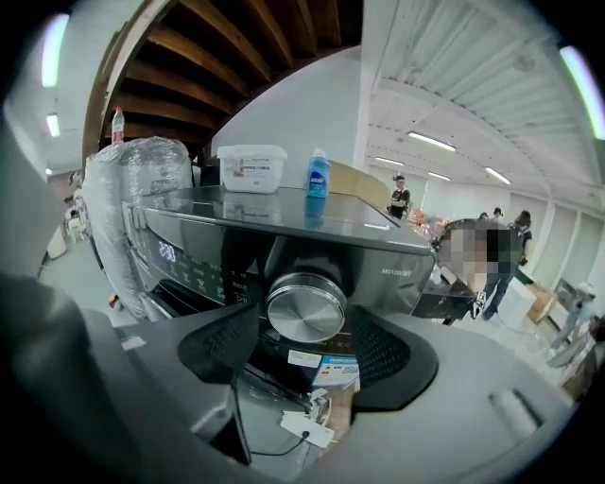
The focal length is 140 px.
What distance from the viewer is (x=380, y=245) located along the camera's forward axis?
0.095m

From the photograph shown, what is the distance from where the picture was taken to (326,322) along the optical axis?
0.318 feet

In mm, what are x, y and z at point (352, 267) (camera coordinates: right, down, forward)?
(36, 22, 100)

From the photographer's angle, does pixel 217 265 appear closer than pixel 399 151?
Yes

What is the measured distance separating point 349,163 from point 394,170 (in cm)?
467.3

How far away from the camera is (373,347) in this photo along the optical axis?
0.200 ft

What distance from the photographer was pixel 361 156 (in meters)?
1.643

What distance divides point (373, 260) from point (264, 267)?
0.085 meters

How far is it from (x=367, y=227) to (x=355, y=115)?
66.46 inches

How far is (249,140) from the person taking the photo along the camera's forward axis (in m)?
1.372

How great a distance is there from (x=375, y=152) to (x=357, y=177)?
490.1 cm

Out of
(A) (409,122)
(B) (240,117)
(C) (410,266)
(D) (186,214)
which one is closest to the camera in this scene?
(C) (410,266)

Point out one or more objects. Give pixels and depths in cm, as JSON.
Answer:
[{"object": "washing machine", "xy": [406, 269], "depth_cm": 9.4}, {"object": "dial", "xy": [304, 307], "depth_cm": 9.7}]

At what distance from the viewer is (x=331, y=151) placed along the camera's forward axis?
1.319 metres

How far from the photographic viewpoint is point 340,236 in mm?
100

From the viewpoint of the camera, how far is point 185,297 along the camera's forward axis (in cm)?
15.5

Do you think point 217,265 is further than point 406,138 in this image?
No

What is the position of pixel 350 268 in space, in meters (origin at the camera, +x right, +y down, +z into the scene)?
(0.035, 0.023, 0.101)
